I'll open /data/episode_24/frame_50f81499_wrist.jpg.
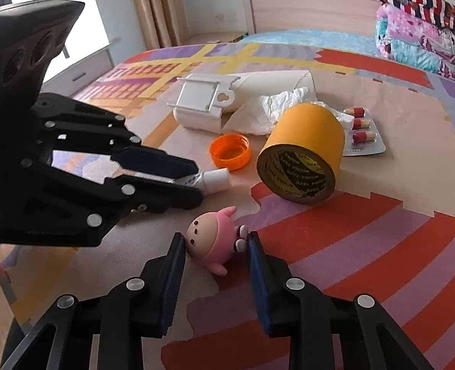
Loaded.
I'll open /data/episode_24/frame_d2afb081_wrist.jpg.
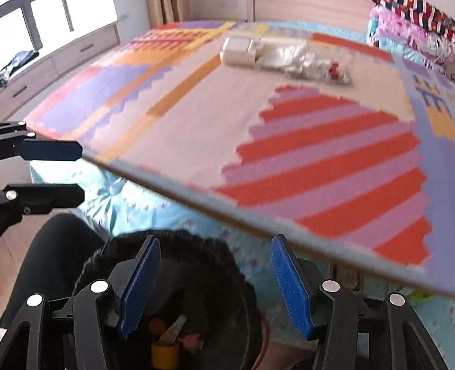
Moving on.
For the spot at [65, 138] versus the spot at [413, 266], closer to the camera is the spot at [413, 266].
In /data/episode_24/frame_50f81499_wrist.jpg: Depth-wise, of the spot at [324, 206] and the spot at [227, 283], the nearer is the spot at [227, 283].
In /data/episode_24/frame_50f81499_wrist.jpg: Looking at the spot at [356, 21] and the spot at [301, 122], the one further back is the spot at [356, 21].
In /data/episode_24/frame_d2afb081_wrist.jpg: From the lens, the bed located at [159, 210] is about 483 millimetres away.
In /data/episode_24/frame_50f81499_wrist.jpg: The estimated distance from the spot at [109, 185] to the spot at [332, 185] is 120 millimetres.
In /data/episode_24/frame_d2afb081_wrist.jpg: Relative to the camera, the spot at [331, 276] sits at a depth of 365 millimetres.
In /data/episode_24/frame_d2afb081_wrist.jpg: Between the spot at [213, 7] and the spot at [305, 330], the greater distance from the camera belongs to the spot at [213, 7].
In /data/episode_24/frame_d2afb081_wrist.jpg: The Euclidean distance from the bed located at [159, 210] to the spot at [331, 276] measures 364 millimetres.
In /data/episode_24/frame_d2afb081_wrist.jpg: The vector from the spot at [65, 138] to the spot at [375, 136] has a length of 360 millimetres.
